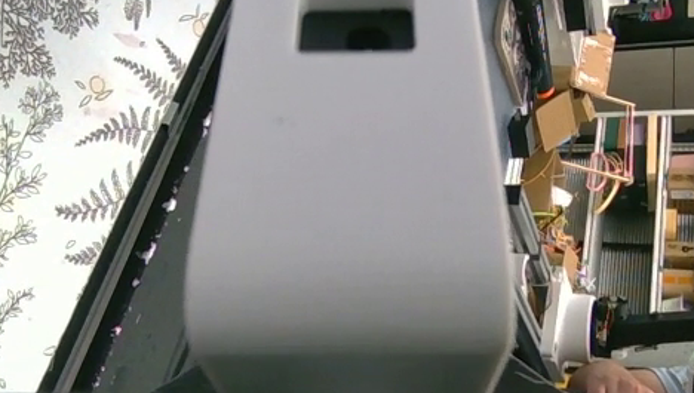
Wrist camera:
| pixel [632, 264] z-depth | 3.84m |
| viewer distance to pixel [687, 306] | 3.54m |
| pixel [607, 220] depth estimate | 4.06m |
